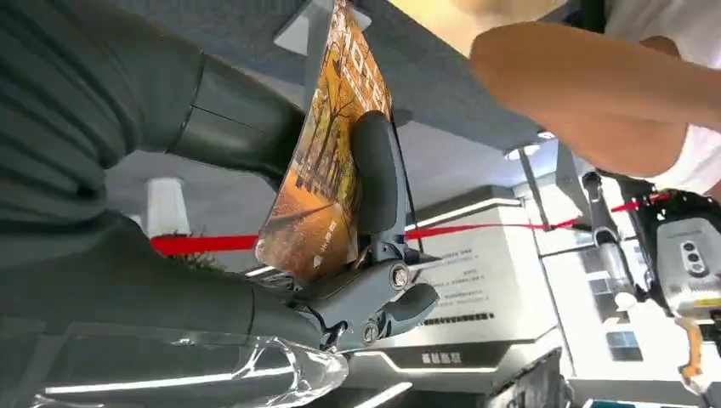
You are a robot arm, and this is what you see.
camera range to the surface at (696,331): 1.44 m
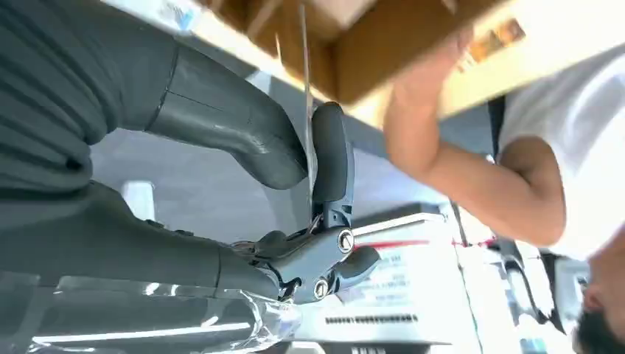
camera range to the surface at (302,334): 7.50 m
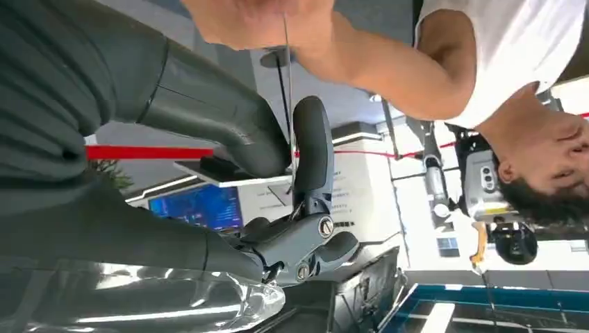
camera range to the surface at (484,211): 1.60 m
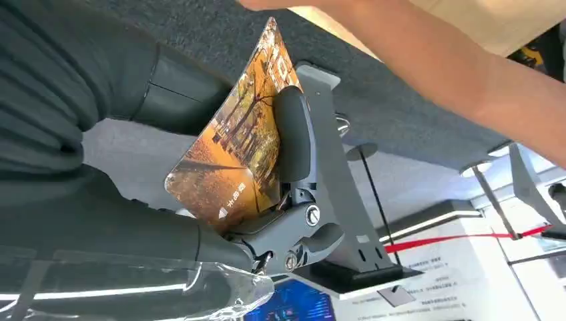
camera range to the surface at (288,39): 1.30 m
